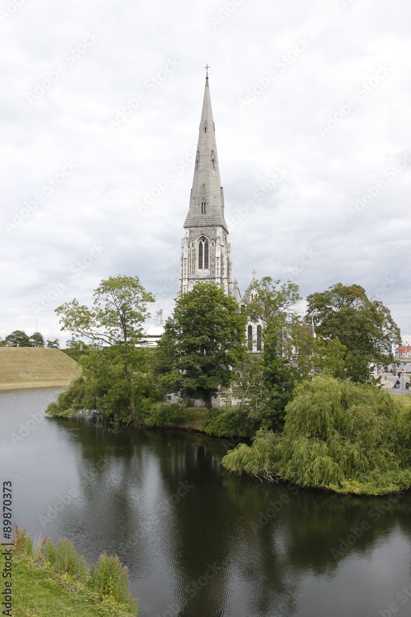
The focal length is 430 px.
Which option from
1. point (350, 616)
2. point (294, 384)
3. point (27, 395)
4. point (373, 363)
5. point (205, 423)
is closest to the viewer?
point (350, 616)

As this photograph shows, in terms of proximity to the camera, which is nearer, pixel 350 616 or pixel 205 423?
pixel 350 616

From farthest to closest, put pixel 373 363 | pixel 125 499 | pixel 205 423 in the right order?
pixel 373 363 → pixel 205 423 → pixel 125 499

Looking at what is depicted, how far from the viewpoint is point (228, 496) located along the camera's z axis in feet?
62.4

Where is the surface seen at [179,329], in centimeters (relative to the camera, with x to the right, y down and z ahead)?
(-211, 173, 3481)

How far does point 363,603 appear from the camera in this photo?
36.6 feet

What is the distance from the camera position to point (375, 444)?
19.6 m

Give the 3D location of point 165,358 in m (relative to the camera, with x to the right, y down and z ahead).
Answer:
(-3.15, 3.98, 33.63)

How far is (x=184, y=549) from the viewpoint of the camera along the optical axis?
13929 mm

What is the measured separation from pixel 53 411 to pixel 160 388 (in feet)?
42.0

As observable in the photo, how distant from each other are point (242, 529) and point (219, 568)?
294 cm

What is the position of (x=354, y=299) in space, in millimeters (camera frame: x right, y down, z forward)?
(14313, -844, 40791)

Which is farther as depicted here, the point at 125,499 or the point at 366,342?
the point at 366,342

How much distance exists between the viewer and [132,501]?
18342 millimetres

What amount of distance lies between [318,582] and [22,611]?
311 inches

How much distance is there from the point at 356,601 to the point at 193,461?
14.5m

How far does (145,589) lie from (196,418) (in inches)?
921

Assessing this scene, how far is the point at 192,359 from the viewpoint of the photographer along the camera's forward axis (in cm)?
3223

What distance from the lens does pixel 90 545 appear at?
556 inches

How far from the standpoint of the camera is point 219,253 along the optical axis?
51.8 metres

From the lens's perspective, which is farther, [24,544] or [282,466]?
[282,466]

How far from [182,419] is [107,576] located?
2475cm

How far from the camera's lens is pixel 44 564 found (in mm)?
11385
